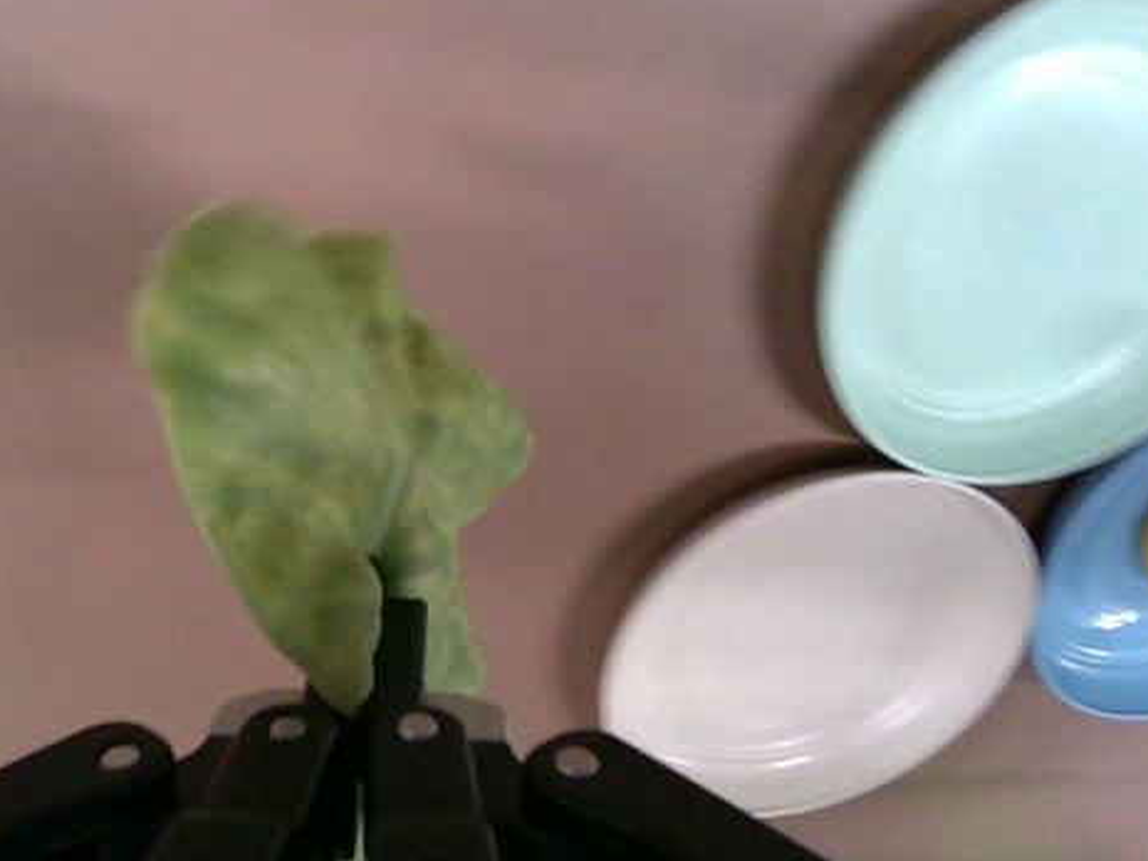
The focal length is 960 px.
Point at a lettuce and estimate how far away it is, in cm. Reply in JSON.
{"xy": [342, 439], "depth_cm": 17.0}
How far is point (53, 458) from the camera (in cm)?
33.9
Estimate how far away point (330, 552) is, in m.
0.17
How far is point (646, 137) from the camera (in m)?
0.32
